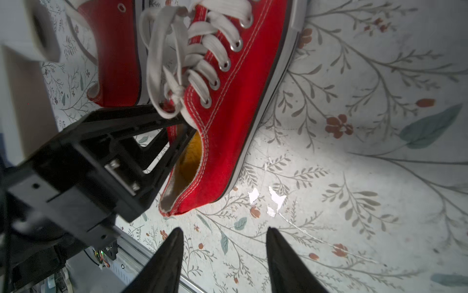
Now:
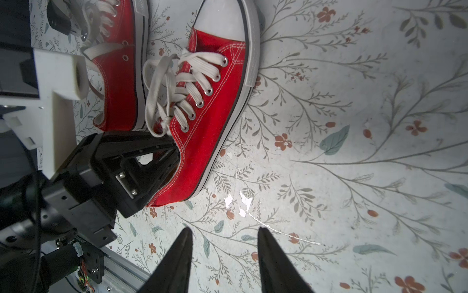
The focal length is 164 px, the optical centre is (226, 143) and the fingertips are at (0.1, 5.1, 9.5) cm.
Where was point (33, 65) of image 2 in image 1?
out of view
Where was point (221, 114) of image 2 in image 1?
[256, 80]
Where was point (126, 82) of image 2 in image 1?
[124, 41]
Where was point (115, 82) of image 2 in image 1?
[110, 41]
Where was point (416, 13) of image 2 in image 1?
out of view
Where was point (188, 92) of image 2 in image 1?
[207, 49]
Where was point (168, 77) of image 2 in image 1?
[176, 27]
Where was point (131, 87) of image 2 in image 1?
[131, 48]
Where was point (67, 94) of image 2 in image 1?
[26, 51]
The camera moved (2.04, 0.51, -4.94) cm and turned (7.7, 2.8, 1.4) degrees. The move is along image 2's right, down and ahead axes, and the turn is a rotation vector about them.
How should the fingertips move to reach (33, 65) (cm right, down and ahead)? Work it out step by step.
Same point in image 1: out of view, so can't triangulate
Estimated depth ≈ 12.3 cm
Right of the camera ≈ -14.6 cm
Down from the camera ≈ -5.5 cm
From the fingertips = (right, down, depth) - fingertips = (-14.6, -5.5, 12.3) - (0.1, 5.1, 9.5) = (-14.7, -10.6, 2.8) cm
Between the fingers? no
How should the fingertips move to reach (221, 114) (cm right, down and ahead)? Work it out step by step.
Same point in image 1: (256, 80)
Lens distortion: small
Corrected for the turn = (256, 80) rotated by (-7.7, -2.8, -1.4) degrees = (246, 104)
Parallax in x = 246 - 221 = 25 px
Pixels from centre = 246 - 226 = 20 px
Depth = (focal length * move right - pixels from centre * move ahead) / parallax = (164 * 2.04 - 20 * (-4.94)) / 25 = (334.56 - (-98.8)) / 25 = 433.36 / 25 = 17.3 cm
Right of the camera ≈ -0.5 cm
Down from the camera ≈ -2.9 cm
From the fingertips = (right, down, depth) - fingertips = (-0.5, -2.9, 17.3) - (0.1, 5.1, 9.5) = (-0.6, -8.0, 7.8) cm
Between the fingers? no
